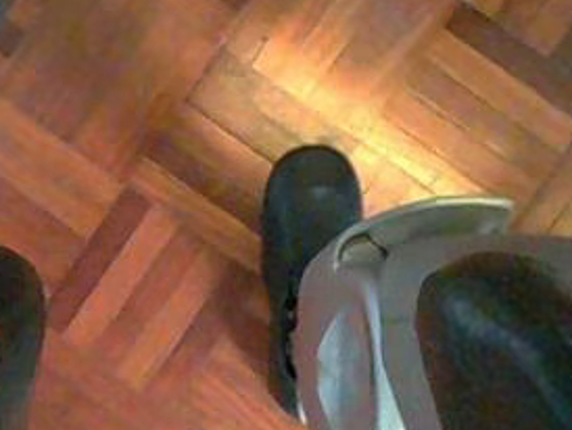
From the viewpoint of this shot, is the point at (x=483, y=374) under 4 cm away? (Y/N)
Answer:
N.
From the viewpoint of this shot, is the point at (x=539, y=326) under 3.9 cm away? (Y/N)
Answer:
N.
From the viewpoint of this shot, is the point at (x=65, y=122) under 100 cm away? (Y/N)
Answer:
Y.
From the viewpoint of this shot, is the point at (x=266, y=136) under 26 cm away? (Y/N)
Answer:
N.
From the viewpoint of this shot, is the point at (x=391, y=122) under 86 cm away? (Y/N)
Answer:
Y.
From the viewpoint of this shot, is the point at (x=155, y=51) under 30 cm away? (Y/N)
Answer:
N.
